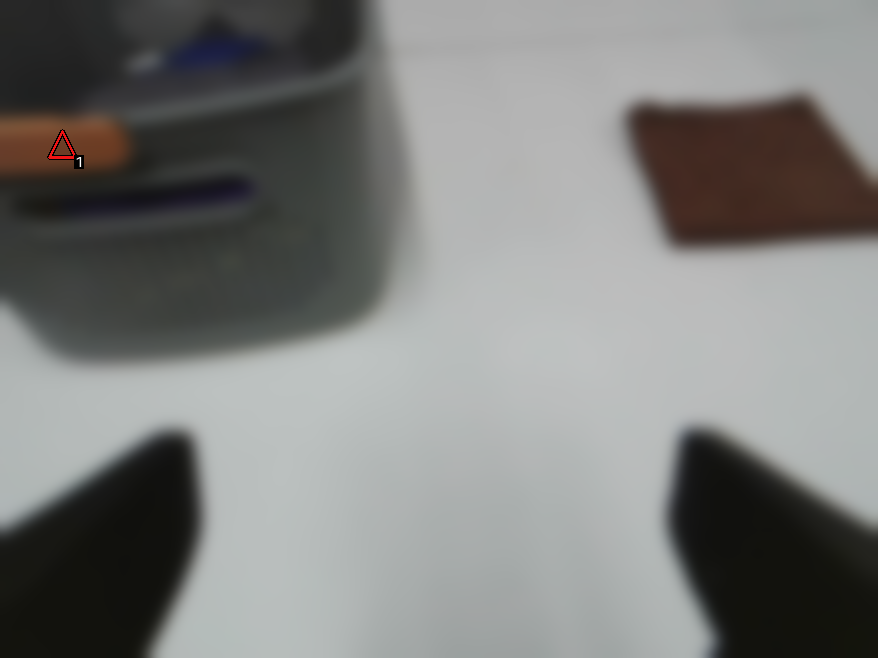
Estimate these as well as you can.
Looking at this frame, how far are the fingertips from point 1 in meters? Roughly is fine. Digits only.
0.25
